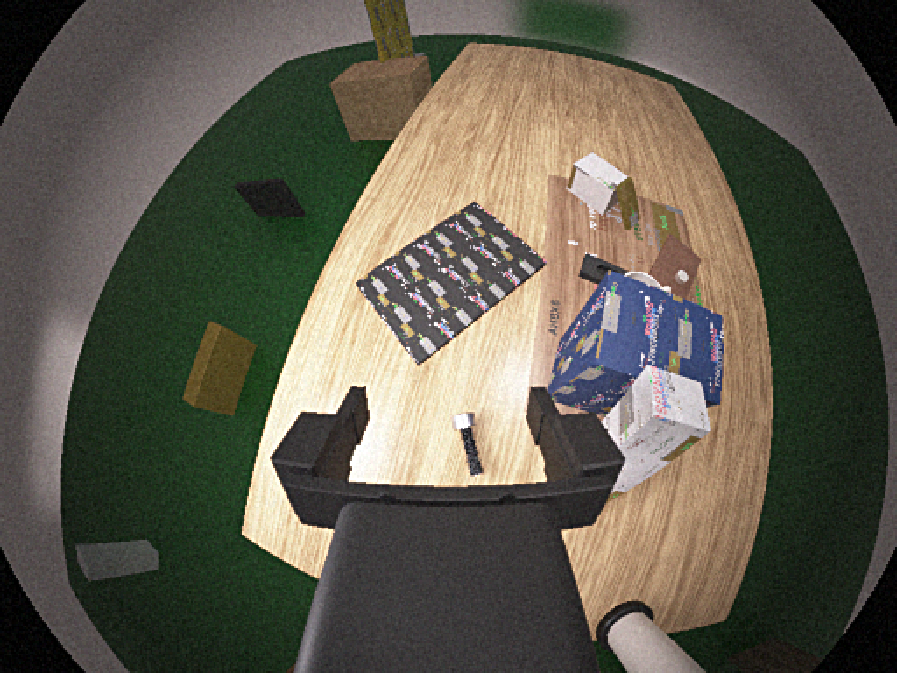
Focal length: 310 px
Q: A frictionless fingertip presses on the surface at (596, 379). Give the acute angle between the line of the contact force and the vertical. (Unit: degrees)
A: 90
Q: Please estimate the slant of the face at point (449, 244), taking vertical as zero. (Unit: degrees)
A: 90
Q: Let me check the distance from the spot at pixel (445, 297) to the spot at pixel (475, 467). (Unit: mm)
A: 237
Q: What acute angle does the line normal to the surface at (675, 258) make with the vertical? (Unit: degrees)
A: 0
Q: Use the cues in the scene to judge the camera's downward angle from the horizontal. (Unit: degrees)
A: 70
